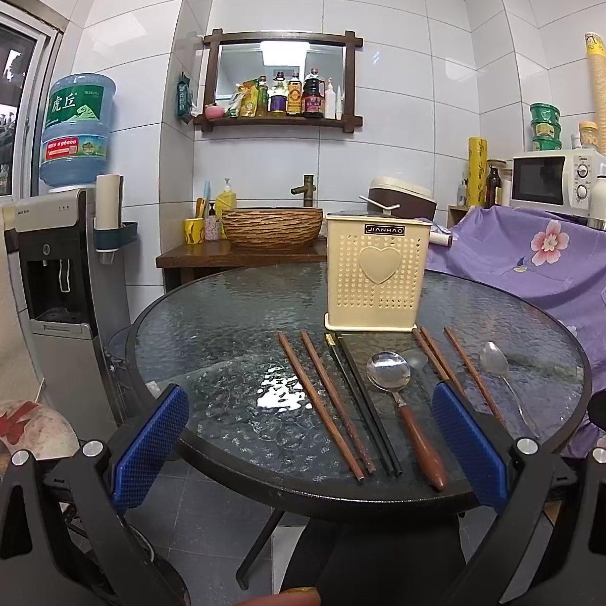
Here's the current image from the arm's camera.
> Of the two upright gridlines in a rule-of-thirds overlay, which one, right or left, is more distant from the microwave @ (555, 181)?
left
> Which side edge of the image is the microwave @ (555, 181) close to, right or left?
right
